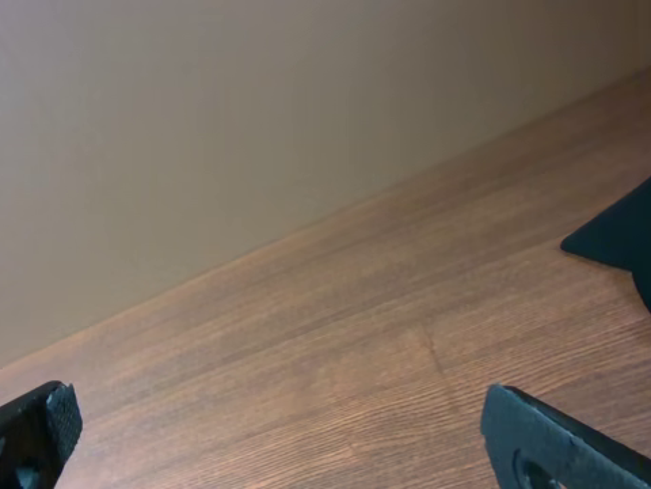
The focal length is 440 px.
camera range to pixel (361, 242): 52.7 centimeters
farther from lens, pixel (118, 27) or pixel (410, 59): pixel (410, 59)
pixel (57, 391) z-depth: 8.4 centimeters
